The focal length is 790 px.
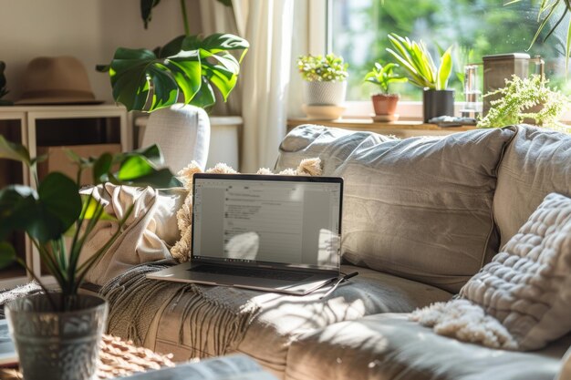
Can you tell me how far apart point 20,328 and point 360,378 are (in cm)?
67

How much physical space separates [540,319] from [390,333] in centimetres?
30

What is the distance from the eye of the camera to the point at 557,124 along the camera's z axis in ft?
8.00

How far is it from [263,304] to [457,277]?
541 mm

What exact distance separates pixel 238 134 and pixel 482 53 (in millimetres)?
1207

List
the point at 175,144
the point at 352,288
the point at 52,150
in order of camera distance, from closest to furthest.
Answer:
the point at 352,288
the point at 175,144
the point at 52,150

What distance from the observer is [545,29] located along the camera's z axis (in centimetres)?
293

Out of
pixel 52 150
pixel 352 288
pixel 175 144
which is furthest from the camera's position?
pixel 52 150

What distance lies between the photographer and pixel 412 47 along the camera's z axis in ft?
9.84

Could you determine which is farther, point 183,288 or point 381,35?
point 381,35

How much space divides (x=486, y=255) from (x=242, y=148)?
1.89 meters

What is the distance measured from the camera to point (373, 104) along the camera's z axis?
3.26 metres

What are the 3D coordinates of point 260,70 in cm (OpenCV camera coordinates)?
(-11, -54, 361)

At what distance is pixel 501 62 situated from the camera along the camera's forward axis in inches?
108

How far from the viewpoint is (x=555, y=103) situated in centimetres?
243

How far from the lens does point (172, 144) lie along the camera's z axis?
2848 millimetres

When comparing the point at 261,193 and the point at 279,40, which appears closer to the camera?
the point at 261,193

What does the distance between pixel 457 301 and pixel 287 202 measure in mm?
603

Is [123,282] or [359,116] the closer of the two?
[123,282]

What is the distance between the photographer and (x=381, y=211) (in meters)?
2.23

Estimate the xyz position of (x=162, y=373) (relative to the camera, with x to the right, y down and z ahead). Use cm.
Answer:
(-20, 30, 129)

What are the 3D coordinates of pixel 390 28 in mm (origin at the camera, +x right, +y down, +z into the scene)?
(457, -700, 3443)

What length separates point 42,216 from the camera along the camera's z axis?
115cm
